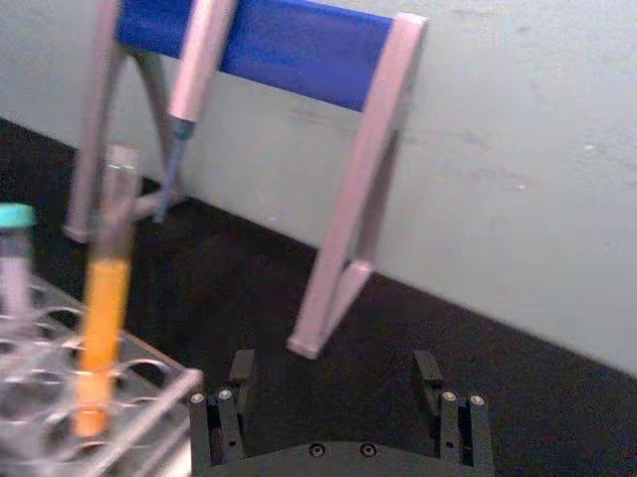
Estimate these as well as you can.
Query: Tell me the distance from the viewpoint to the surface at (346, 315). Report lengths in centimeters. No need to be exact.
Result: 40 cm
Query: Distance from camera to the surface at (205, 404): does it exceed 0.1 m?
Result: yep
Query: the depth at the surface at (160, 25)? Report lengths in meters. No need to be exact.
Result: 0.35 m
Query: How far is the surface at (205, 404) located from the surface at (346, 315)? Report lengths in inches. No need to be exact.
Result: 11 in
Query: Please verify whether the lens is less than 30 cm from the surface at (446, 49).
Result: nope
